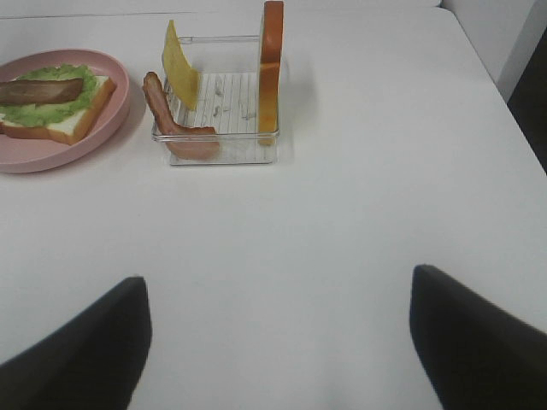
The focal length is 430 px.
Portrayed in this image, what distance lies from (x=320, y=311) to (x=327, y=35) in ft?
1.428

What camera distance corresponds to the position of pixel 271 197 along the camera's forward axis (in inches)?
17.45

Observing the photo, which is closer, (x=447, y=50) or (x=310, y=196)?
(x=310, y=196)

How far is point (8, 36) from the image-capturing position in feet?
2.147

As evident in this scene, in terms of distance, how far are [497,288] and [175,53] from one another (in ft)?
1.401

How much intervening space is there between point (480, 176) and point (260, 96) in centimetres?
24.7

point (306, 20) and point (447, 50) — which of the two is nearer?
point (447, 50)

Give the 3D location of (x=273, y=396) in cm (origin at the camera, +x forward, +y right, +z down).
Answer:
(31.9, 0.0, 15.4)

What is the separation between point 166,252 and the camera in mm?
404

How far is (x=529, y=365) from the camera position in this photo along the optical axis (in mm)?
71

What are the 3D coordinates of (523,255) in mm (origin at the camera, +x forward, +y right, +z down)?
(391, 227, 61)

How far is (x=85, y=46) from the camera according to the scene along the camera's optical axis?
0.633m

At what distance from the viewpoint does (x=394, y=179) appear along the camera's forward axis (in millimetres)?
455

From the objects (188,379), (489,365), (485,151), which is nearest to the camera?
(489,365)

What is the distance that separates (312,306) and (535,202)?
0.252 metres

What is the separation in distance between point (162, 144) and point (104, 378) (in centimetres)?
38.3

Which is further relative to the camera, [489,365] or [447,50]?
[447,50]

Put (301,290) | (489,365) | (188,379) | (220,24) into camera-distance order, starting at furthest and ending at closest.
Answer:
1. (220,24)
2. (301,290)
3. (188,379)
4. (489,365)

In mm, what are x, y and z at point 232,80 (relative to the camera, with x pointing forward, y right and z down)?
(574, -55, -145)

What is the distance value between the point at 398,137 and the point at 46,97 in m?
0.417

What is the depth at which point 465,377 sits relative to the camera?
9.2cm

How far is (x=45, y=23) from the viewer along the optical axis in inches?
26.61

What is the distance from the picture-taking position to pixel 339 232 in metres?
0.412
